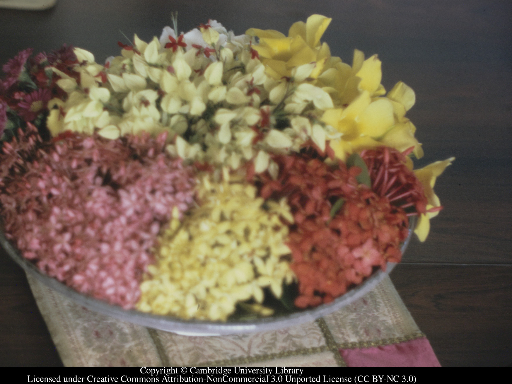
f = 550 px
**what is distance of the embroidered cloth runner to the camera
I need it in mm. Just the number.**
491

**what is distance of the point at column 445, row 321 to the camera
I need it in mm. Just the number.**
530

**what is distance of the flower arrangement to the camera
I need it in mm. Just the number.**
402

**what is distance of the point at column 468, row 267 to the camera
I need it in mm. Just the number.**
565

**what is distance of the red ixora cluster located at column 89, row 207 to the camera
I need it in mm. Just the number.**
384

**what is distance of the glass bowl located at column 196, row 324 to the camera
I need it in mm. Just the number.**
386

